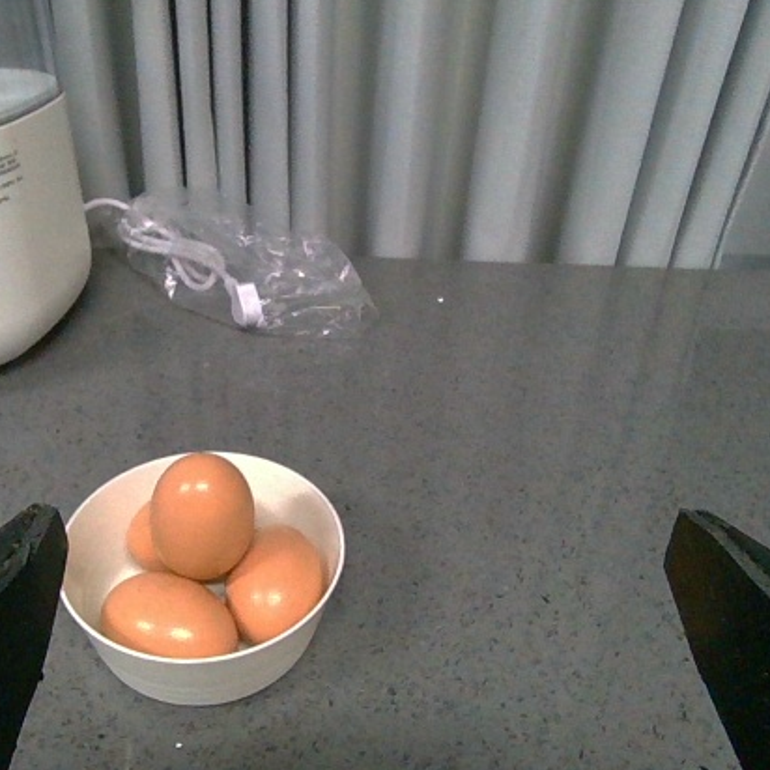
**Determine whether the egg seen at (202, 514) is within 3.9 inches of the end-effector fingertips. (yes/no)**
no

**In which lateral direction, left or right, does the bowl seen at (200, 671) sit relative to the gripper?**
left

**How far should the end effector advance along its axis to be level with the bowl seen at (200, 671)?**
approximately 10.5 centimeters

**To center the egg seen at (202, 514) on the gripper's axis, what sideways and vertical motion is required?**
left by 4.4 centimeters; down by 13.2 centimeters

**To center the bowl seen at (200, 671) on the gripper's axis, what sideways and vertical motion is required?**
left by 4.2 centimeters; down by 16.7 centimeters

